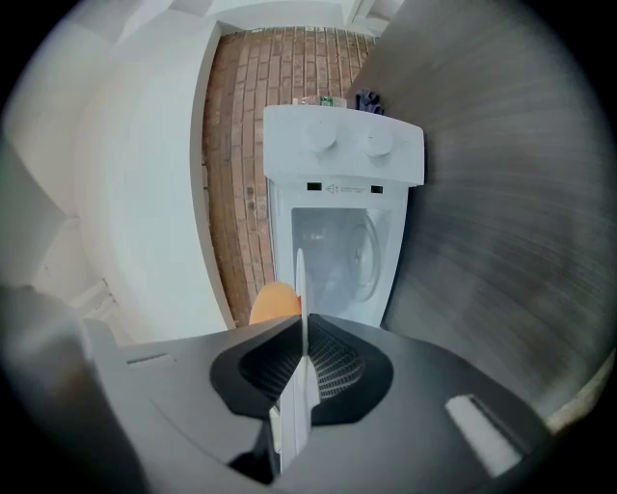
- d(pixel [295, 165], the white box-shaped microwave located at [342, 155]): 0.063 metres
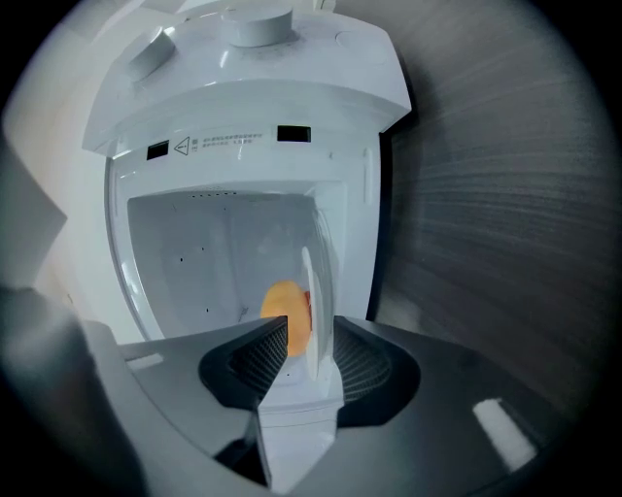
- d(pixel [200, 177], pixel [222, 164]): 0.018 metres
